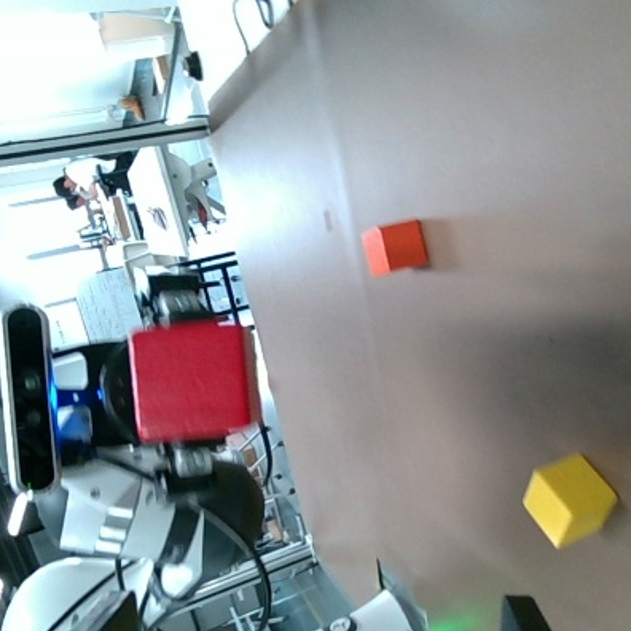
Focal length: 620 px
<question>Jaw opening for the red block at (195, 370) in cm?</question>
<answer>The true width of the red block at (195, 370) is 5.4 cm.</answer>
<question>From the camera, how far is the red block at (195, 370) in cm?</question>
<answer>The depth of the red block at (195, 370) is 27.7 cm.</answer>
